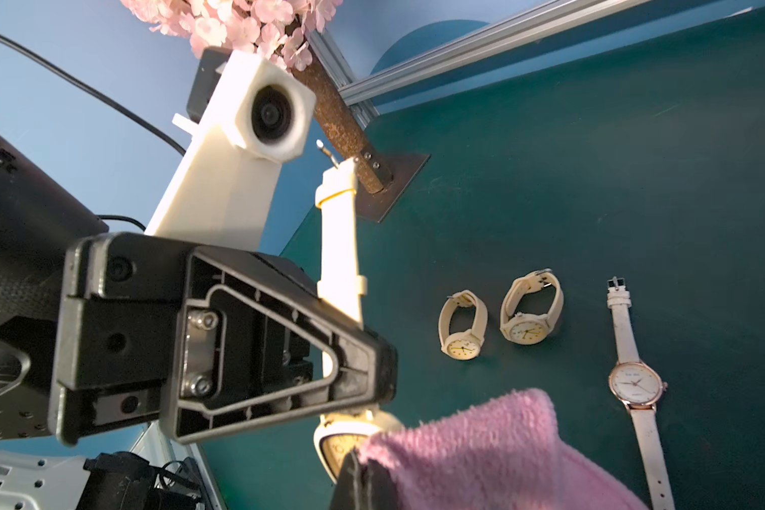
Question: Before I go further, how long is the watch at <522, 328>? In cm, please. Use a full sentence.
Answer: At full length, the watch at <522, 328> measures close to 7.6 cm.

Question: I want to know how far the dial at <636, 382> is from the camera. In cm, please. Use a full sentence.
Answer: Judging by eye, the dial at <636, 382> is 24.3 cm from the camera.

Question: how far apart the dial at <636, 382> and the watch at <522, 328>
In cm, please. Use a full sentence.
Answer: Taking depth into account, the dial at <636, 382> and the watch at <522, 328> are 8.4 cm apart.

